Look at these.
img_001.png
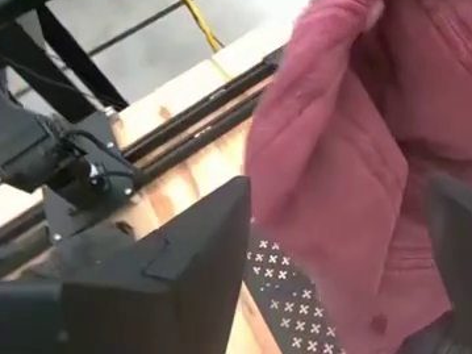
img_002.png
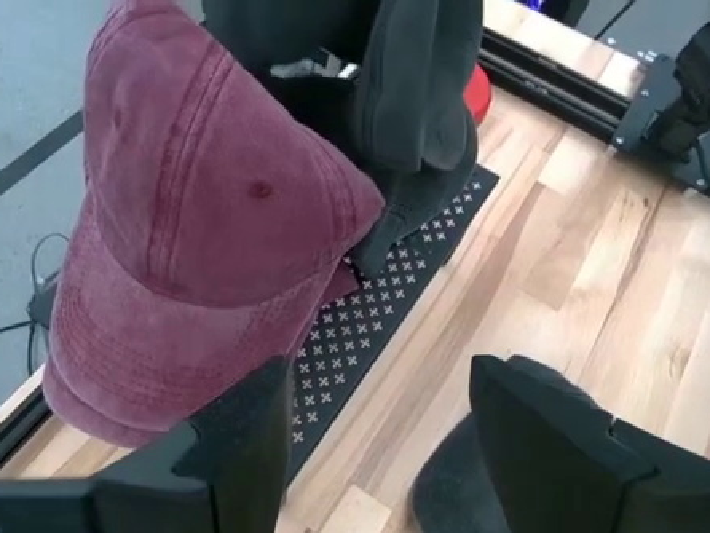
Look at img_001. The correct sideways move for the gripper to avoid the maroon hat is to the left.
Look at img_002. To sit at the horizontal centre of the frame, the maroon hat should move right.
